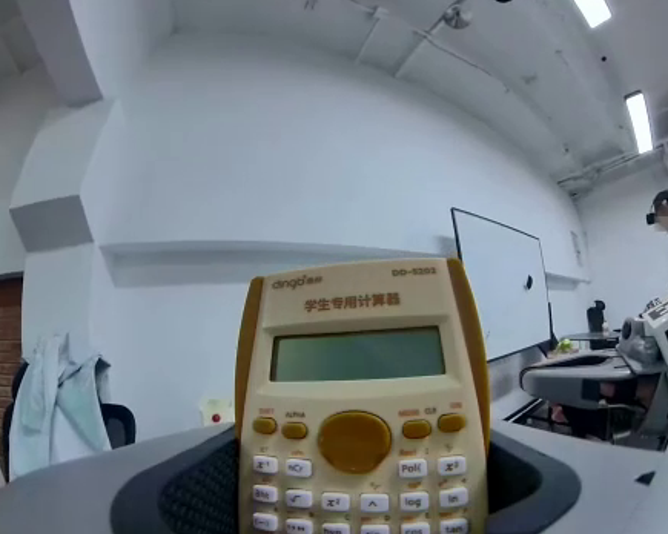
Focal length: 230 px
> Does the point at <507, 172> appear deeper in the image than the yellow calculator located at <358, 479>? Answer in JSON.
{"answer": true}
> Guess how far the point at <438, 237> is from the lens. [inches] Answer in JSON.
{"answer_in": 54.3}
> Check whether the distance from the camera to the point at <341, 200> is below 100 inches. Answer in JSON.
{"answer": true}
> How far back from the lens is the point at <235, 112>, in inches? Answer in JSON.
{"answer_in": 42.7}
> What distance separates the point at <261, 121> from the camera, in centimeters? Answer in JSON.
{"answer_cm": 112.6}
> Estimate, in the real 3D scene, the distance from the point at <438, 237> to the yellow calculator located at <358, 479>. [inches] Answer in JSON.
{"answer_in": 58.9}
